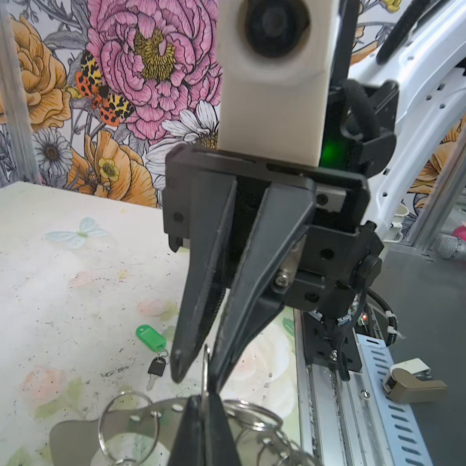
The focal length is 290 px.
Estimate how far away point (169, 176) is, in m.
0.145
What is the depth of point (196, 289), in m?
0.106
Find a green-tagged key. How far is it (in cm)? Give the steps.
Pixel: (150, 337)
Endpoints: (138, 327), (164, 349)
Size in the image = sqrt((164 - 138)**2 + (349 - 327)**2) = 34 px
Physical size ~ 4.8 cm
Distance from the camera = focal length * physical size / size in the image = 290 * 4.8 / 34 = 40.9 cm
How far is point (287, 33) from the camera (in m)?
0.094
